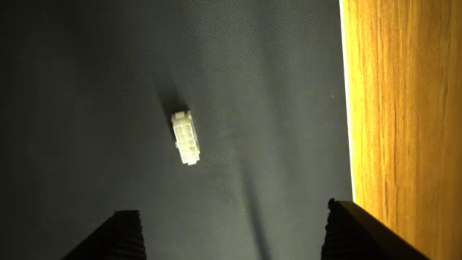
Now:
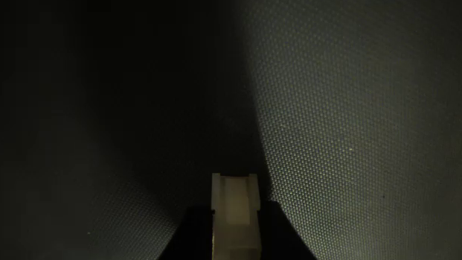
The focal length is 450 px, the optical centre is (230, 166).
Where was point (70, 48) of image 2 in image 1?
[68, 54]
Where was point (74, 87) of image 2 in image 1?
[71, 75]
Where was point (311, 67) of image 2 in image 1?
[184, 49]
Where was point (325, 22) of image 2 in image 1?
[185, 27]
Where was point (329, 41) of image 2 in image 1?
[190, 36]
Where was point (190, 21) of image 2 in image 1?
[124, 35]
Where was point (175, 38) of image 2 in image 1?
[118, 44]
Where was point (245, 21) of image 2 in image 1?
[149, 31]
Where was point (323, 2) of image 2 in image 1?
[182, 18]
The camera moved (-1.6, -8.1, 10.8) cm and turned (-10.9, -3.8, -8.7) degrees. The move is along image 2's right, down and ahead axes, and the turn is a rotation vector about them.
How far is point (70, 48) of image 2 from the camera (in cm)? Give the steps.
Match in image 1: (68, 54)
Lens distortion: small
With the camera's turn undone = (68, 54) rotated by (10.9, 3.8, 8.7) degrees = (117, -62)
Shift in y = -62 - 48 = -110 px
Pixels from centre = -62 - 166 = -228 px
Depth = (focal length * move down - pixels from centre * move ahead) / shift = (450 * (-8.1) - (-228) * 10.8) / (-110) = (-3645 - (-2462.4)) / (-110) = -1182.6 / (-110) = 10.8 cm
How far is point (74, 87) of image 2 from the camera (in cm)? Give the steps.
Match in image 1: (71, 75)
Lens distortion: small
With the camera's turn undone = (71, 75) rotated by (10.9, 3.8, 8.7) degrees = (118, -38)
Shift in y = -38 - 87 = -125 px
Pixels from centre = -38 - 166 = -204 px
Depth = (focal length * move down - pixels from centre * move ahead) / shift = (450 * (-8.1) - (-204) * 10.8) / (-125) = (-3645 - (-2203.2)) / (-125) = -1441.8 / (-125) = 11.5 cm
